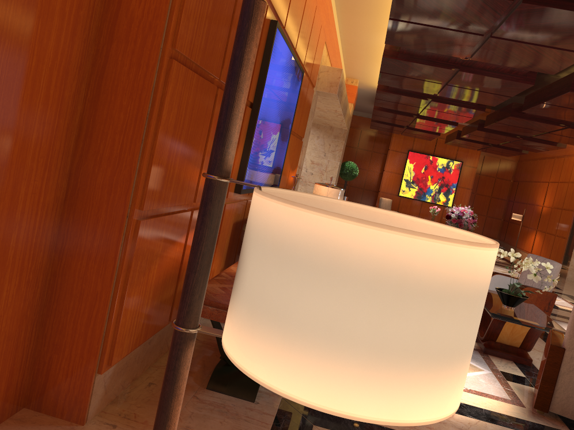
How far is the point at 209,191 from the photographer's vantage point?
24.7 inches

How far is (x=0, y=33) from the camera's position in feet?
5.96

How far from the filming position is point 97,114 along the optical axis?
95.3 inches

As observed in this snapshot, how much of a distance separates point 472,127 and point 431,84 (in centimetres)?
539

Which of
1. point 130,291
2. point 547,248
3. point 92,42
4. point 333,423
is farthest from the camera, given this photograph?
point 547,248

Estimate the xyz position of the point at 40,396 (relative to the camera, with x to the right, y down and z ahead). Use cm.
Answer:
(-122, 90, 257)

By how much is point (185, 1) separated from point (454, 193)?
17.5 meters

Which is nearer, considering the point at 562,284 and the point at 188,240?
the point at 188,240

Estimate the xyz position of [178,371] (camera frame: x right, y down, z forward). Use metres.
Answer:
(-0.14, 0.20, 0.65)

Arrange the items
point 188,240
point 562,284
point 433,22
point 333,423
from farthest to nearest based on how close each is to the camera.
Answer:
point 562,284 → point 433,22 → point 188,240 → point 333,423

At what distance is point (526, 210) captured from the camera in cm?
1805

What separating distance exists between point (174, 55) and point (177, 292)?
5.18 ft

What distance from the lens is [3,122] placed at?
1944mm

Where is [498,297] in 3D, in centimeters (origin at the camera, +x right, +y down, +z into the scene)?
(240, 93, 583)

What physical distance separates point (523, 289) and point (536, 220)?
11691mm

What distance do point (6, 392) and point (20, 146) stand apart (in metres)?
1.17

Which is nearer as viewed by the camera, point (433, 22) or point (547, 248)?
point (433, 22)

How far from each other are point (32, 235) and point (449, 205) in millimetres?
17808

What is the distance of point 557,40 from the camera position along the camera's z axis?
16.9 feet

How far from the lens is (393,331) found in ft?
1.63

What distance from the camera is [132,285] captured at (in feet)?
8.52

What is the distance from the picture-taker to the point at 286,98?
17.4 feet

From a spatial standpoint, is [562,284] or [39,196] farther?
[562,284]
